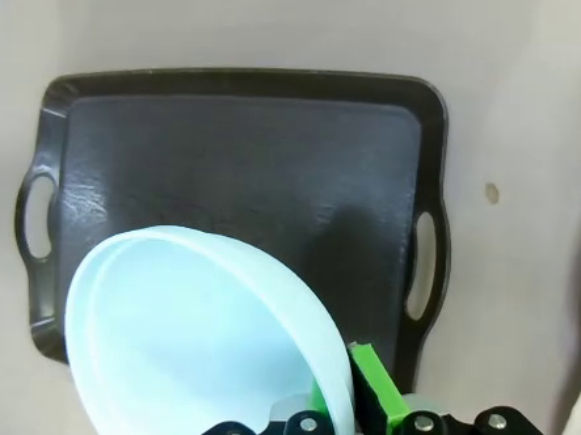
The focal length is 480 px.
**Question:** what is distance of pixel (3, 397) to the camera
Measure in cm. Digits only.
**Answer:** 50.6

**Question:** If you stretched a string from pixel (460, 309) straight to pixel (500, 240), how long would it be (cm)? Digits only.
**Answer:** 6.4

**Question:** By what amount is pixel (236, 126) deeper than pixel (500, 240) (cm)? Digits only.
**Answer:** 5.4

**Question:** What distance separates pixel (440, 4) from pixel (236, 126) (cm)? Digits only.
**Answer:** 20.2

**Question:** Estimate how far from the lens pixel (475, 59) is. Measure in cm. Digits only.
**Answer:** 35.3

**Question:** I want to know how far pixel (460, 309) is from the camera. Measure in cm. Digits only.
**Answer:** 36.0

